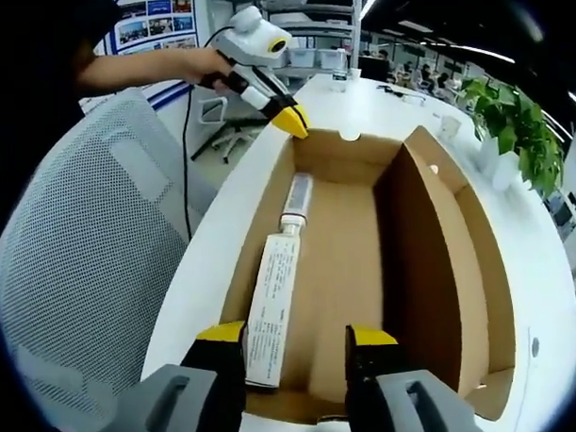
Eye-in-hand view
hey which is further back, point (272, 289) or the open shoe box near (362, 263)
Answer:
the open shoe box near (362, 263)
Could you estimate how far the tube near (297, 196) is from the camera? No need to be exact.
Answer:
24 cm
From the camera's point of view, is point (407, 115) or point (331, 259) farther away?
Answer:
point (407, 115)
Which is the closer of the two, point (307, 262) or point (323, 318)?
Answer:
point (323, 318)
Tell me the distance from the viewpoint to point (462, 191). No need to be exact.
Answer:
24 cm
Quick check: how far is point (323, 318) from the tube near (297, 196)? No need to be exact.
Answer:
14 cm
